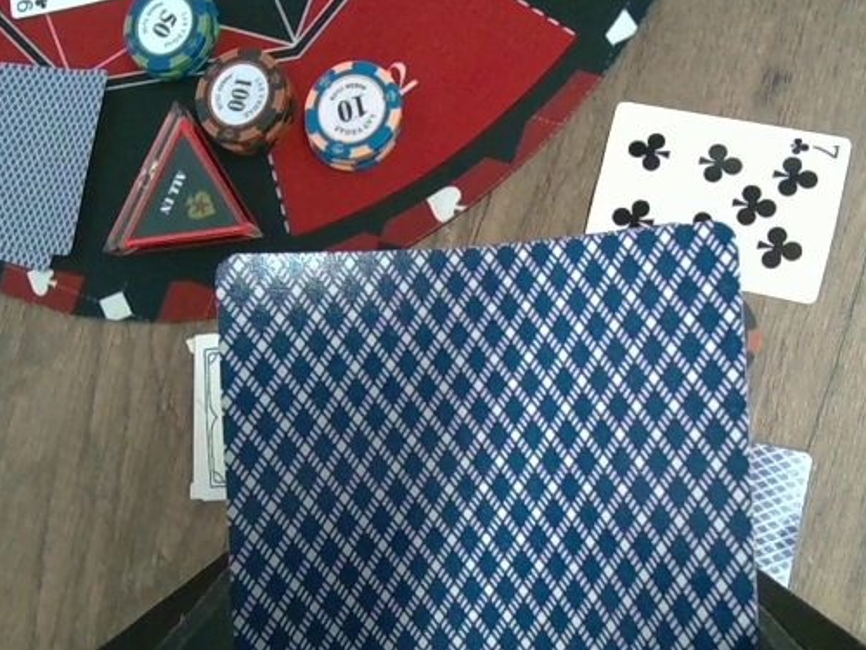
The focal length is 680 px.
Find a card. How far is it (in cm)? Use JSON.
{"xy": [679, 167], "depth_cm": 25.1}
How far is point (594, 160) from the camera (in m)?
0.259
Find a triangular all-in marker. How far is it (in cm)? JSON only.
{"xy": [182, 201], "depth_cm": 28.4}
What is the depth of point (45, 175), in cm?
30.3
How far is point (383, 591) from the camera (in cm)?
7.2
